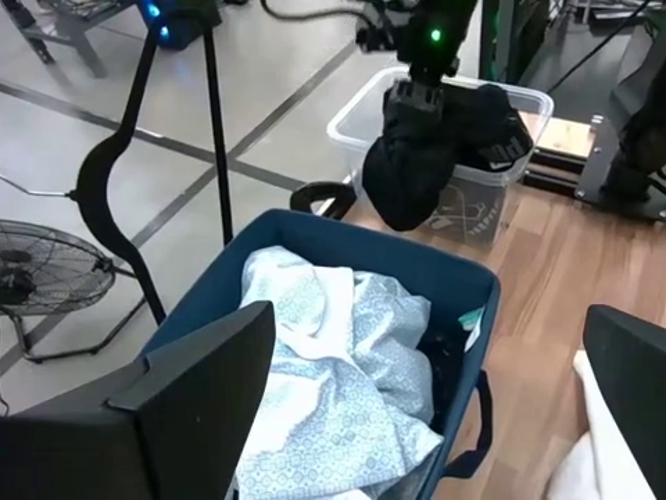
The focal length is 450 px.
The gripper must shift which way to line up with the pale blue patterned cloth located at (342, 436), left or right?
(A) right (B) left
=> B
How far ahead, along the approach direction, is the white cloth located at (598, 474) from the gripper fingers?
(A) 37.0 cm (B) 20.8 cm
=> B
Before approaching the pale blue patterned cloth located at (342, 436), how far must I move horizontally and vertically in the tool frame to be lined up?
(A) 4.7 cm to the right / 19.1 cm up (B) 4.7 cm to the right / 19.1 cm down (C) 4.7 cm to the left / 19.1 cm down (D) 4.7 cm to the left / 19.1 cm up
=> C
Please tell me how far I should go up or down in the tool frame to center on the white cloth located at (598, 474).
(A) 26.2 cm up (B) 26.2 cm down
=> B
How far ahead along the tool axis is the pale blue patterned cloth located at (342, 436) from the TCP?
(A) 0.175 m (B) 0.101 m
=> A
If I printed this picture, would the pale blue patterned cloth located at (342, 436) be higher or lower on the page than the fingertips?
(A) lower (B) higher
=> A
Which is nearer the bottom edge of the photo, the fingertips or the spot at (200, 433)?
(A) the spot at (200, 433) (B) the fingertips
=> A
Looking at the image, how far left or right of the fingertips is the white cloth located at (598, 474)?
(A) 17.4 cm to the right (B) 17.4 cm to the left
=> A
